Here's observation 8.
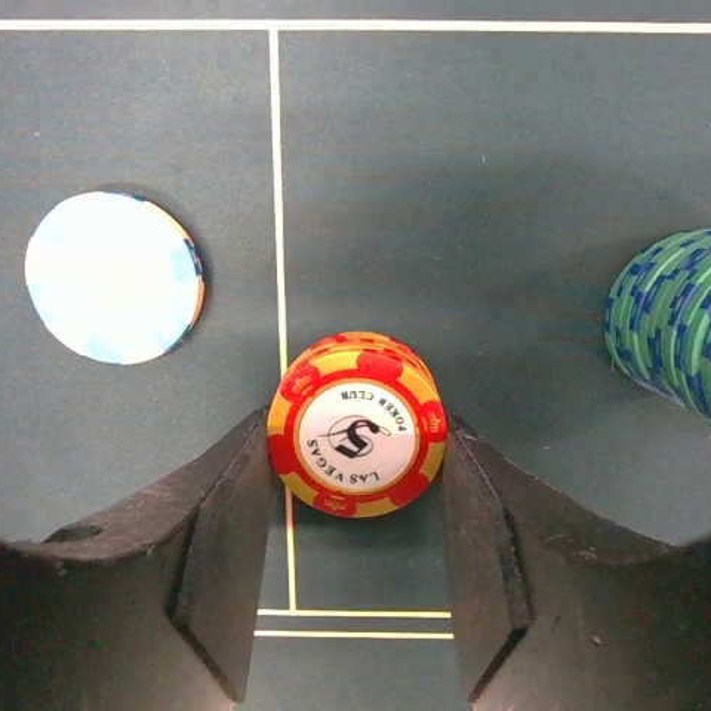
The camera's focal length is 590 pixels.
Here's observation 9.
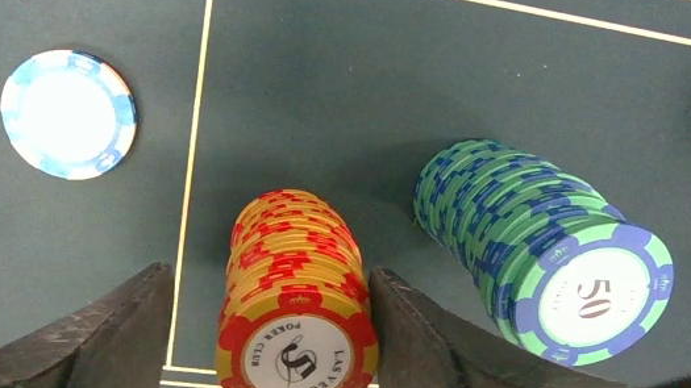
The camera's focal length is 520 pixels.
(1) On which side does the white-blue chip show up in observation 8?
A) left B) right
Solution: A
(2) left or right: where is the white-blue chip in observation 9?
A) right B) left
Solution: B
